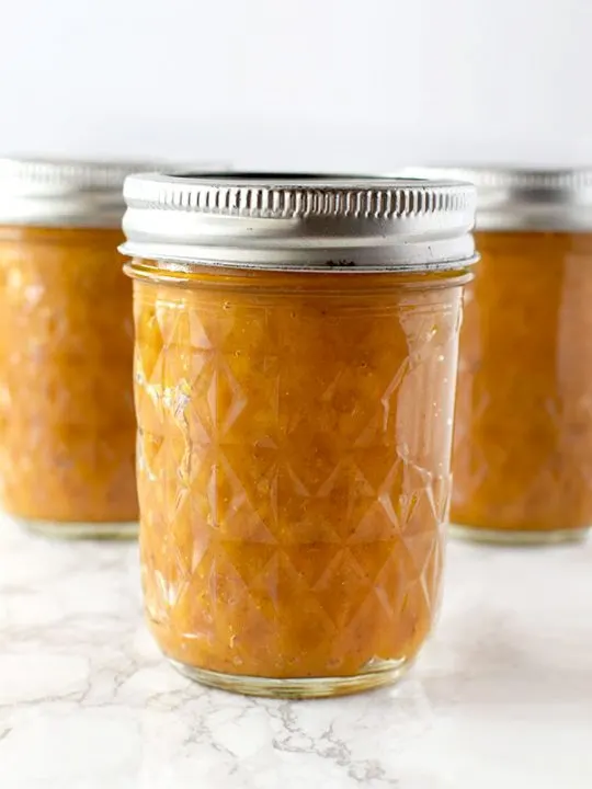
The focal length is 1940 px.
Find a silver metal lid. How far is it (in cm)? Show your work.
Position in the image: (298, 223)
Edges: (127, 216), (469, 226)
Span in the image = sqrt((469 - 127)^2 + (226 - 216)^2) = 342 px
Actual span: about 6.7 cm
Distance from the camera = focal length * actual span / span in the image = 1940 * 6.7 / 342 = 38.0 cm
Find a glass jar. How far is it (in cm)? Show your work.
Position in the image: (294, 420)
Edges: (289, 692), (298, 179)
Span in the image = sqrt((298 - 289)^2 + (692 - 179)^2) = 513 px
Actual span: about 10.3 cm
Distance from the camera = focal length * actual span / span in the image = 1940 * 10.3 / 513 = 39.0 cm
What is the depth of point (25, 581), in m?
0.468
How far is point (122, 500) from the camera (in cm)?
49.5
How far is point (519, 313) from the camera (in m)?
0.485
